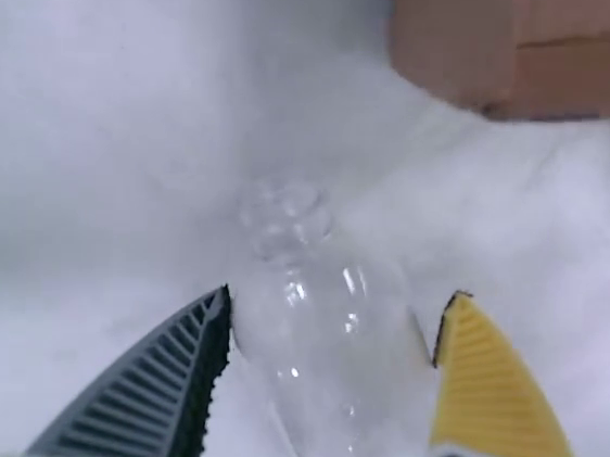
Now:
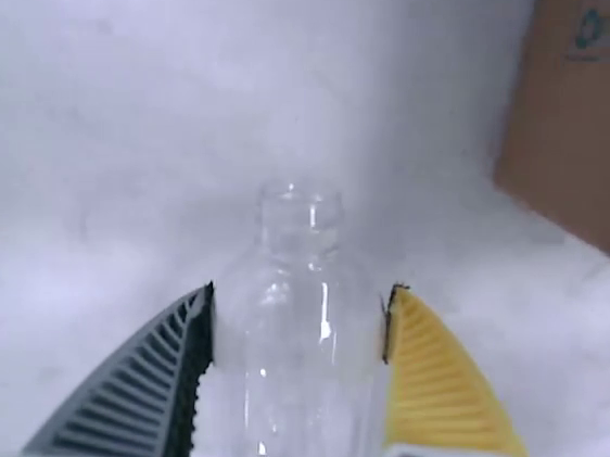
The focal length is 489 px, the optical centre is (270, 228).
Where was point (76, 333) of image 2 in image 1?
out of view
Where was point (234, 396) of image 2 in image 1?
hidden
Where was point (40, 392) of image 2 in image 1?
out of view
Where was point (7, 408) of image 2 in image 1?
out of view
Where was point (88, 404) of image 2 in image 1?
on the gripper
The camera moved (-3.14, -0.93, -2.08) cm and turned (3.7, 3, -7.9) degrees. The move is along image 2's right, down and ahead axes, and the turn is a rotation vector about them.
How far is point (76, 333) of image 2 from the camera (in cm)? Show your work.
Same point in image 1: out of view, so can't triangulate
Depth by eye ≈ 15.0 cm
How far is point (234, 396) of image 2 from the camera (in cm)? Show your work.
Same point in image 1: hidden, so can't triangulate
Depth by eye ≈ 13.9 cm
